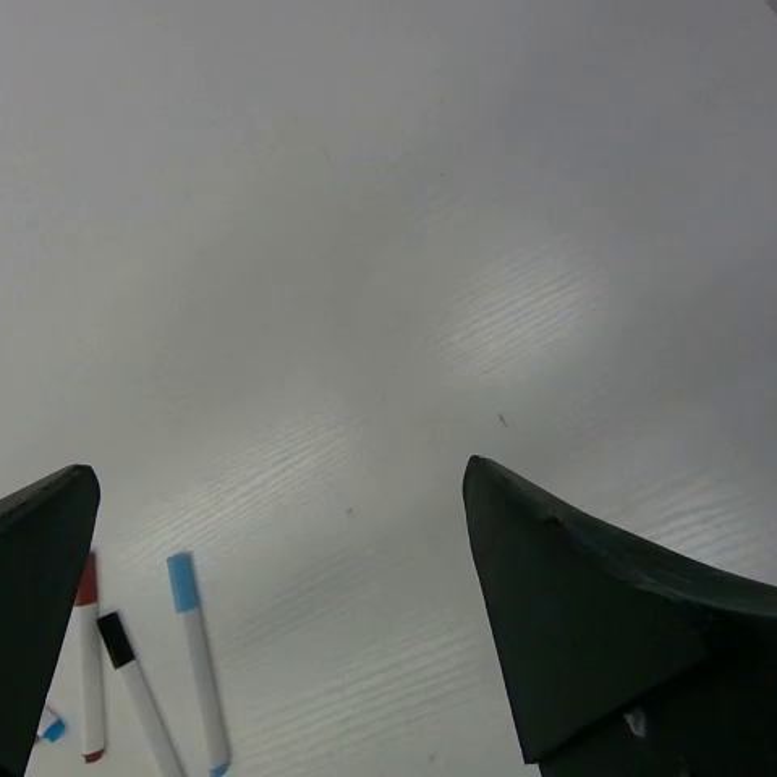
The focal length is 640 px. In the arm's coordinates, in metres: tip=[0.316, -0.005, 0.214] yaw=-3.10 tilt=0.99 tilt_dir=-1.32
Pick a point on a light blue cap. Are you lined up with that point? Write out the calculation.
Light blue cap: at (180, 565)
Going straight down, the gripper lands at: (405, 459)
Offset right in the image ≈ -0.127 m
Offset up in the image ≈ -0.060 m
Image right, in the arm's axes = (cos(yaw), sin(yaw)) = (cos(-3.10), sin(-3.10)) = (-0.999, -0.042)
Image up, in the arm's axes = (-sin(yaw), cos(yaw)) = (0.042, -0.999)
Move = offset right * image right + offset up * image up = -0.127 * (-0.999, -0.042) + (-0.060) * (0.042, -0.999) = (0.124, 0.065) m
Goal = tip + move = (0.316, -0.005) + (0.124, 0.065) = (0.440, 0.060) m
Length of the move = sqrt(0.124^2 + 0.065^2) = 0.140 m
Lined up (within 0.02 m)? 0.140 >= 0.02, so no
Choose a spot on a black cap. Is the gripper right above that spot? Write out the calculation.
Black cap: at (109, 624)
Going straight down, the gripper lands at: (405, 459)
Offset right in the image ≈ -0.172 m
Offset up in the image ≈ -0.095 m
Image right, in the arm's axes = (cos(yaw), sin(yaw)) = (cos(-3.10), sin(-3.10)) = (-0.999, -0.042)
Image up, in the arm's axes = (-sin(yaw), cos(yaw)) = (0.042, -0.999)
Move = offset right * image right + offset up * image up = -0.172 * (-0.999, -0.042) + (-0.095) * (0.042, -0.999) = (0.168, 0.102) m
Goal = tip + move = (0.316, -0.005) + (0.168, 0.102) = (0.484, 0.097) m
Length of the move = sqrt(0.168^2 + 0.102^2) = 0.197 m
Lined up (within 0.02 m)? 0.197 >= 0.02, so no
